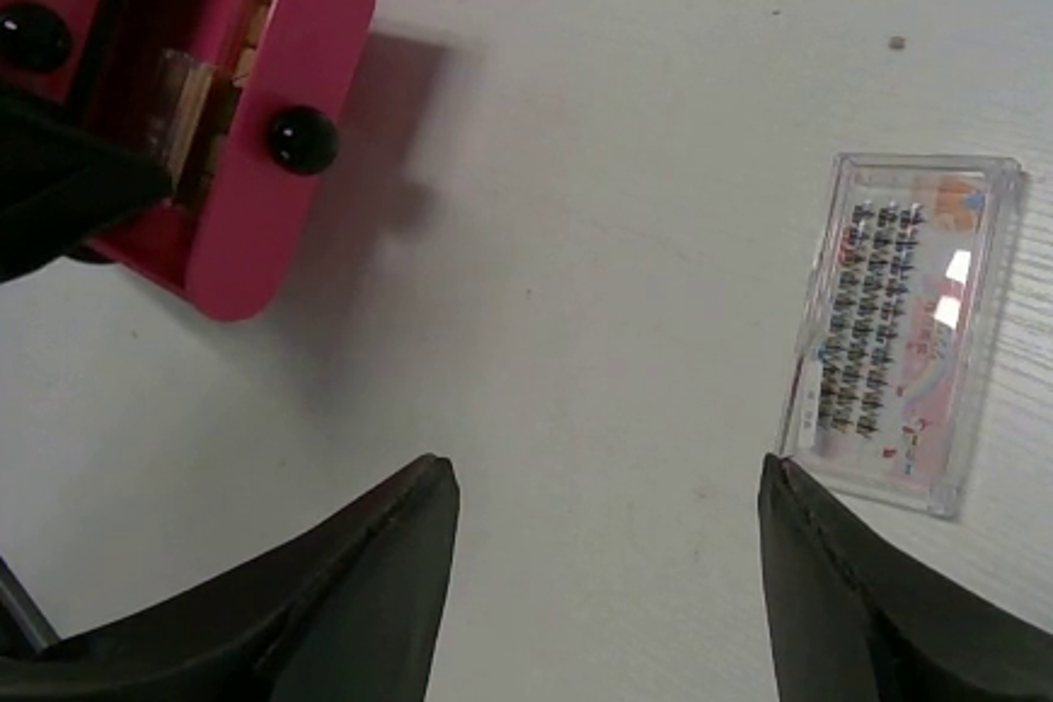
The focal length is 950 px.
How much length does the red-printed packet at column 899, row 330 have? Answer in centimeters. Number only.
12.0

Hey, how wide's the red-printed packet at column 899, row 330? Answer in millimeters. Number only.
67

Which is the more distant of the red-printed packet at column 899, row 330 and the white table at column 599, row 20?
white table

